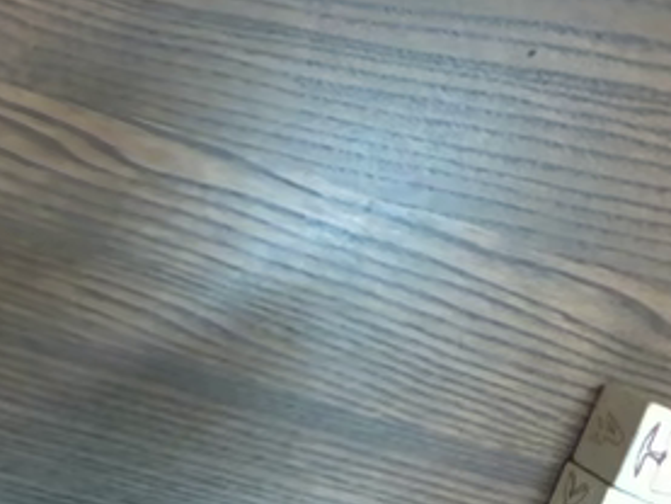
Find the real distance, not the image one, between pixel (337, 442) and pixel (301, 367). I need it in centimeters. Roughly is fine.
approximately 3cm
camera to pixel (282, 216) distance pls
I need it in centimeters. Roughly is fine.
approximately 26cm
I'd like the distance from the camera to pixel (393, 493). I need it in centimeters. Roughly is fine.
approximately 28cm
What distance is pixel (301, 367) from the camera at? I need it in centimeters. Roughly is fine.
approximately 27cm
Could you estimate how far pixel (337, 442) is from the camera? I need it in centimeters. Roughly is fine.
approximately 27cm
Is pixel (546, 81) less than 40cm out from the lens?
yes
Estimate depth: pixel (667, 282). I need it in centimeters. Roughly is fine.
approximately 29cm
